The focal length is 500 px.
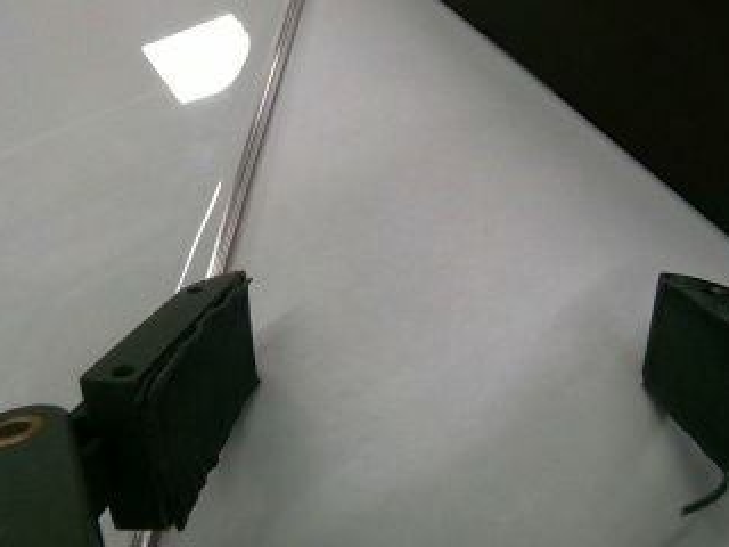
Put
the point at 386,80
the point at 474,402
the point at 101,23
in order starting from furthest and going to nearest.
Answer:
1. the point at 101,23
2. the point at 386,80
3. the point at 474,402

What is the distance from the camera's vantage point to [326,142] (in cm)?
13.2

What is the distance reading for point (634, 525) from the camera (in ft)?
0.28

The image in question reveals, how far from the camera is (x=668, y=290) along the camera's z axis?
3.10 inches

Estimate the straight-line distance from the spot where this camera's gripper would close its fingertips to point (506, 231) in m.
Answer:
0.02

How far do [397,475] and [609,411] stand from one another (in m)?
0.04

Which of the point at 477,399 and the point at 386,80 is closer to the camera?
the point at 477,399

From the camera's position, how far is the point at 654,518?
0.275ft

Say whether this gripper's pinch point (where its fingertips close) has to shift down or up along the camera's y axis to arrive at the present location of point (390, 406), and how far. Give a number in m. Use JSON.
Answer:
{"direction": "down", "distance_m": 0.019}

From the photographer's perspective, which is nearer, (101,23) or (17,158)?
(17,158)

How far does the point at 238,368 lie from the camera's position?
8.5 cm

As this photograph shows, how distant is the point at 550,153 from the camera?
0.12 m

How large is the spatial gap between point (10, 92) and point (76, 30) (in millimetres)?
29

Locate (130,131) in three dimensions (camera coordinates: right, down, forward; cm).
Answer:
(-6.3, -3.8, 13.9)

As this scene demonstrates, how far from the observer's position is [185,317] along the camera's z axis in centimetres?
7.4

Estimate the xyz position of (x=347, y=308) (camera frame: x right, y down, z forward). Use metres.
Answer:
(-0.003, 0.008, 0.109)

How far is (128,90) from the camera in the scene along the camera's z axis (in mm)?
146

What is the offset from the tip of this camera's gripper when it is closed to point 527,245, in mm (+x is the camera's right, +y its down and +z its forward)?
(19, -14, 0)

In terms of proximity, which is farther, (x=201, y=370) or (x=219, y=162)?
(x=219, y=162)

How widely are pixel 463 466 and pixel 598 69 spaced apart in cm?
9.7

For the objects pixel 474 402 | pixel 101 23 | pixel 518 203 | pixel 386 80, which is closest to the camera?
pixel 474 402

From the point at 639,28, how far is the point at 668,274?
0.06 metres

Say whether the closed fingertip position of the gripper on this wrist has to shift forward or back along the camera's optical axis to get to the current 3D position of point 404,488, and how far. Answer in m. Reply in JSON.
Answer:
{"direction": "back", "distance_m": 0.022}

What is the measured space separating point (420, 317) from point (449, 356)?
11 millimetres

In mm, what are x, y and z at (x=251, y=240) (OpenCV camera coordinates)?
(-26, -8, 119)

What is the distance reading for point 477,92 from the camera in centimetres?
13.6
